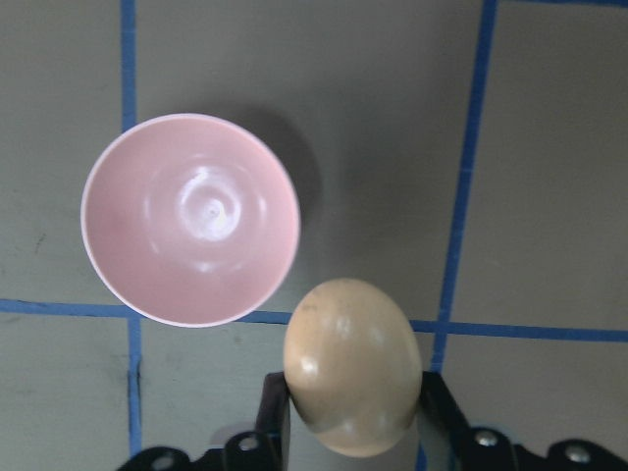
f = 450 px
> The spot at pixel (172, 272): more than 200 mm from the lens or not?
yep
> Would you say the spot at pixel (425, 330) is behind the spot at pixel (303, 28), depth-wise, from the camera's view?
yep
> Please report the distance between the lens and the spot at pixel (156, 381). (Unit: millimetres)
Measured from the camera, the spot at pixel (156, 381) is 368 mm away.
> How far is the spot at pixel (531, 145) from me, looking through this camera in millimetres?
The z-distance from the camera to the spot at pixel (531, 145) is 323 mm.
